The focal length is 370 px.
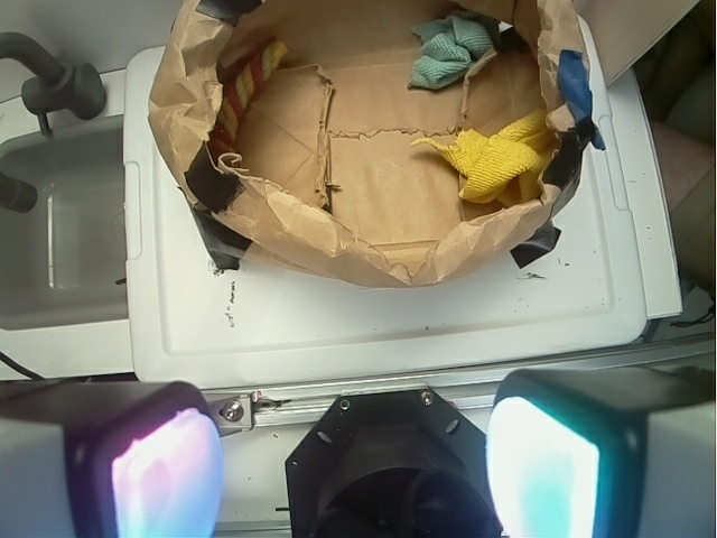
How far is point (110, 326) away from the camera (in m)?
0.29

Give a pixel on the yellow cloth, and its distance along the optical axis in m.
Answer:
(499, 163), 0.231 m

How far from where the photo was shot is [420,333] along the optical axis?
0.28 m

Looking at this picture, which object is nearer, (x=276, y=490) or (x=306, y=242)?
(x=306, y=242)

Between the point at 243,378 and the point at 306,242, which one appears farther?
the point at 243,378

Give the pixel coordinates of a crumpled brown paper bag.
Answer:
[370, 252]

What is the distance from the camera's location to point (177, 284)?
0.28 m

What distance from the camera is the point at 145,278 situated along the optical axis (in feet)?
0.93

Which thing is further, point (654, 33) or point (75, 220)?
point (75, 220)

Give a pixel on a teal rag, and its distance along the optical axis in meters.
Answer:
[448, 50], 0.269 meters

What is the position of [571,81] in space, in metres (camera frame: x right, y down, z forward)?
(0.124, -0.104, 0.187)

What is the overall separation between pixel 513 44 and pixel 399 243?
18.7 cm

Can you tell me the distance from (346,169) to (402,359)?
0.15 metres

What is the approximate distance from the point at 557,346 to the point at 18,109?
1.679 feet

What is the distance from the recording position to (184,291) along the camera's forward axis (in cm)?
28.3

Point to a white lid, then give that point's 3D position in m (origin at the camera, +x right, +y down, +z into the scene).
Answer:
(392,325), at (0.039, 0.038, 0.277)

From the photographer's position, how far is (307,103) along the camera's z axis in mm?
295

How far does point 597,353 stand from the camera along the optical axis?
27.3cm

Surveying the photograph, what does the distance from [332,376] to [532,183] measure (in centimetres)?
19.2

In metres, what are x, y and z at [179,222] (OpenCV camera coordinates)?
(-0.127, -0.041, 0.288)

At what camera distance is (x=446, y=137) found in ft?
0.95
